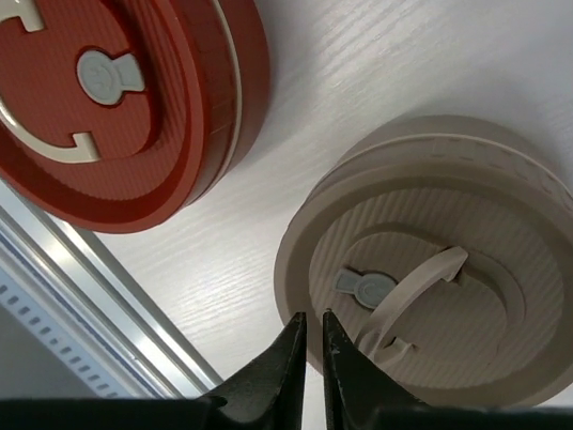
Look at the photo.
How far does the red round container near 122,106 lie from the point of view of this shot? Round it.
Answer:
14 cm
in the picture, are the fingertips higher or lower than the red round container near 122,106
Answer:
lower
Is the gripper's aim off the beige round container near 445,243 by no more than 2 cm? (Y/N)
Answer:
N
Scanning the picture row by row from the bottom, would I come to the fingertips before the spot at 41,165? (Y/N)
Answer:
Y
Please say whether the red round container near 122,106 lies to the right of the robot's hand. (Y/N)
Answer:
N
